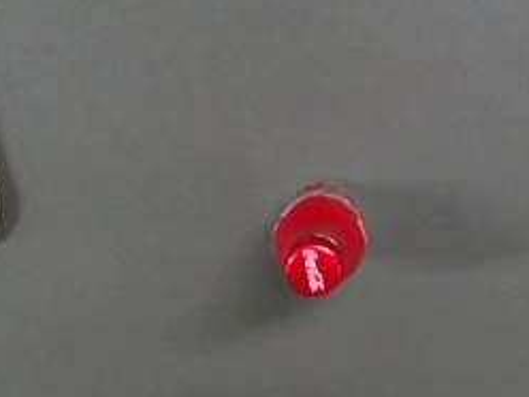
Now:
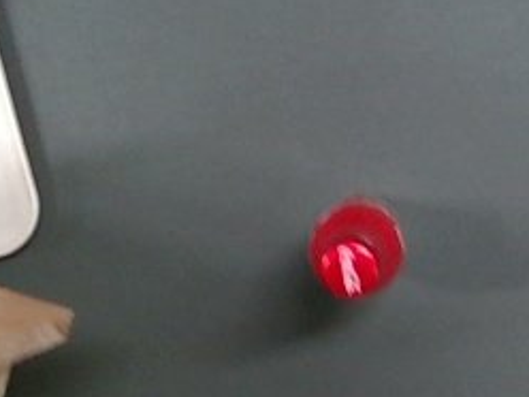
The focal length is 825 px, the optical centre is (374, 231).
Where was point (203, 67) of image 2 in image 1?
[158, 56]
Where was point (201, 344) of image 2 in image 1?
[168, 332]
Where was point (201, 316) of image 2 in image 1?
[167, 305]
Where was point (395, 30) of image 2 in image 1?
[350, 15]
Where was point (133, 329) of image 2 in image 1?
[99, 320]
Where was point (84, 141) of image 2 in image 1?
[40, 134]
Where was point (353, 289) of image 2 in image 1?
[316, 288]
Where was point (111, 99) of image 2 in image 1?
[67, 91]
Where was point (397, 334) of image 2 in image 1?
[361, 315]
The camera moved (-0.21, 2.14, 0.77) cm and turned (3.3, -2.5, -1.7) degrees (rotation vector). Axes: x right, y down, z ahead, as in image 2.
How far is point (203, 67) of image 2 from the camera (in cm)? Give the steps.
Match in image 1: (158, 56)
Lens distortion: small
Without the rotation = (158, 56) rotated by (-3.3, 2.5, 1.7) degrees = (203, 101)
Disparity in y = 101 - 67 = 34 px
Pixels from centre = 101 - 231 = -130 px
Depth = (focal length * move down - pixels from centre * move ahead) / disparity = (825 * 2.14 - (-130) * 0.77) / 34 = (1765.5 - (-100.1)) / 34 = 1865.6 / 34 = 54.9 cm
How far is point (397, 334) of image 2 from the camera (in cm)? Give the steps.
Match in image 1: (361, 315)
Lens distortion: small
Without the rotation = (361, 315) rotated by (-3.3, 2.5, 1.7) degrees = (394, 363)
Disparity in y = 363 - 334 = 29 px
Pixels from centre = 363 - 231 = 132 px
Depth = (focal length * move down - pixels from centre * move ahead) / disparity = (825 * 2.14 - 132 * 0.77) / 29 = (1765.5 - 101.64) / 29 = 1663.86 / 29 = 57.4 cm
